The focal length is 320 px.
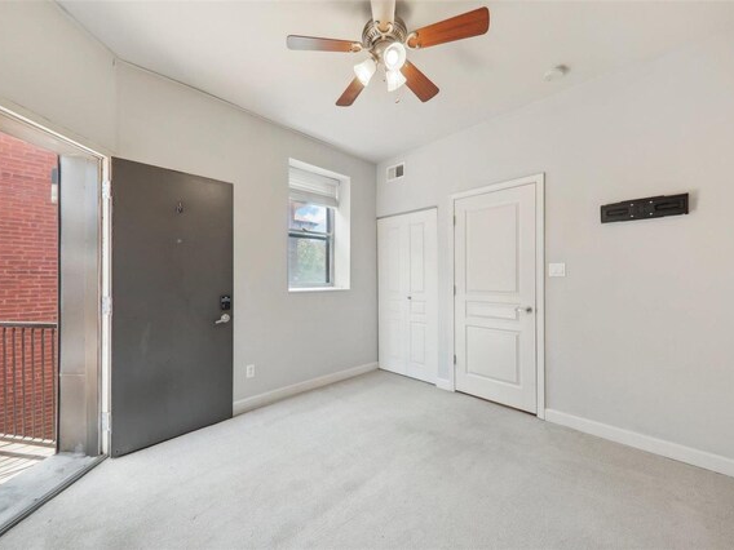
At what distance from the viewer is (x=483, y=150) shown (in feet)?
11.0

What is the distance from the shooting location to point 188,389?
255 centimetres

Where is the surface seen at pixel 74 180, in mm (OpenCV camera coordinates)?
(-2059, -666, 2168)

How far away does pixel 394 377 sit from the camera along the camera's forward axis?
4.08 m

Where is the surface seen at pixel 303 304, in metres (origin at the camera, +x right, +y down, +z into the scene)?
(-0.72, 0.33, 3.54)

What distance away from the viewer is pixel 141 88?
2375mm

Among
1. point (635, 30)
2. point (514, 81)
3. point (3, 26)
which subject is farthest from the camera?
point (514, 81)

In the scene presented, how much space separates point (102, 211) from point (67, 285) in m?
0.58

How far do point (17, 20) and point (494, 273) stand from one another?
3.71 meters

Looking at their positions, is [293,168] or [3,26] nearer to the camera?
[3,26]

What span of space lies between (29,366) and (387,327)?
408cm

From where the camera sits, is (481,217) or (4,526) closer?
(4,526)

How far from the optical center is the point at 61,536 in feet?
4.99

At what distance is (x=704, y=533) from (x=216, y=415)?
10.4 feet

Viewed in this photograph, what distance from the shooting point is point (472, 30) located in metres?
1.70

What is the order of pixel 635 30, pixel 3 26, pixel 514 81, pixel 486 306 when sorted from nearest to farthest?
pixel 3 26
pixel 635 30
pixel 514 81
pixel 486 306

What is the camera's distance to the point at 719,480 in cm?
208

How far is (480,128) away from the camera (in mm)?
3370

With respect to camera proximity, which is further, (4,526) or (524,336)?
(524,336)

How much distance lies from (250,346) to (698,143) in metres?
3.79

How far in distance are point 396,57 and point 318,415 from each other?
282 centimetres

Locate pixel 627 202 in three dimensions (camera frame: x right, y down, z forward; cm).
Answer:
(195, -55, 250)

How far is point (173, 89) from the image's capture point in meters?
2.54
